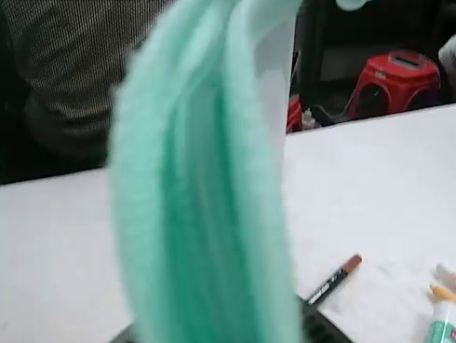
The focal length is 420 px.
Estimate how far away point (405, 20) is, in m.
1.789
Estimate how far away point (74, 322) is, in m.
0.305
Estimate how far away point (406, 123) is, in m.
0.591
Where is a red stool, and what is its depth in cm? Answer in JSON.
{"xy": [399, 81], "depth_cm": 142.9}
